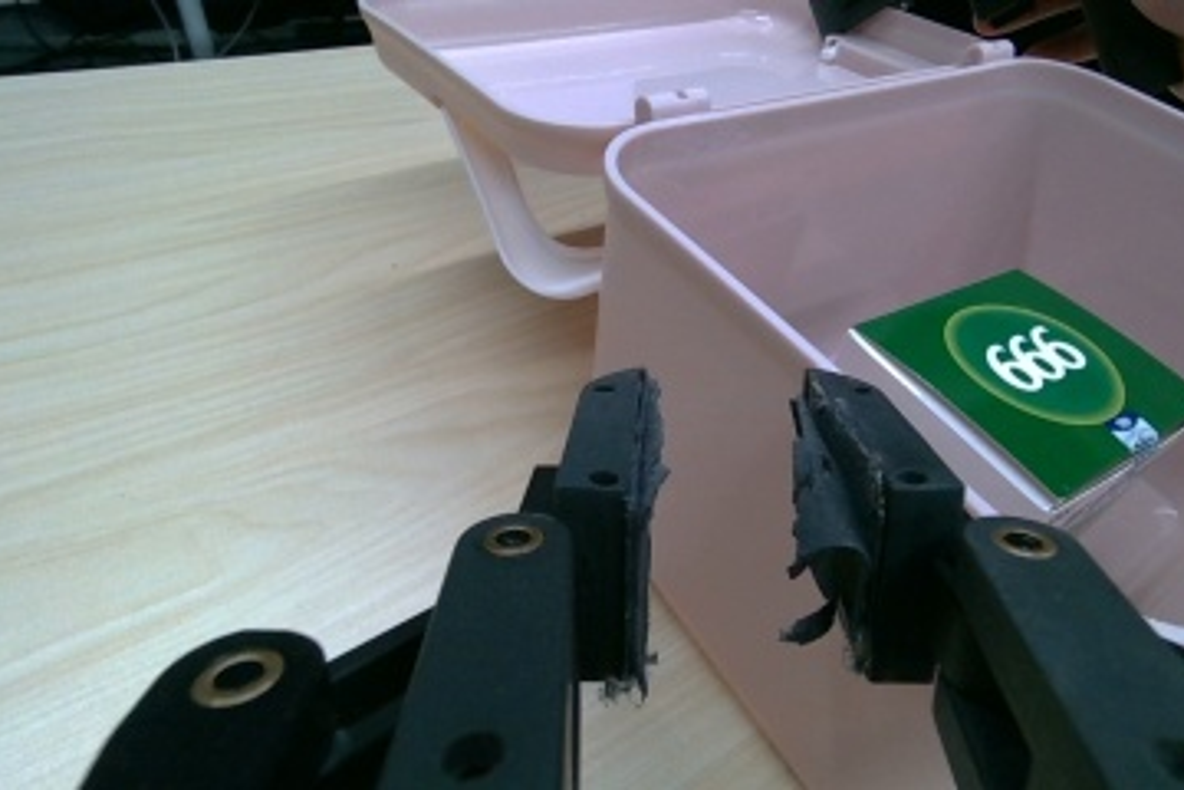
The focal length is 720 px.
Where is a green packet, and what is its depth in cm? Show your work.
Pixel: (1073, 399)
Endpoints: (943, 297), (1146, 459)
Apparent span = sqrt((1146 - 943)^2 + (459 - 297)^2) = 260 px
Actual span: about 7.4 cm
Distance from the camera = focal length * actual span / apparent span = 720 * 7.4 / 260 = 20.5 cm
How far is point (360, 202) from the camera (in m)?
0.359
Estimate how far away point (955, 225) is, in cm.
29.2
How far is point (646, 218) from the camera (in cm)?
15.4
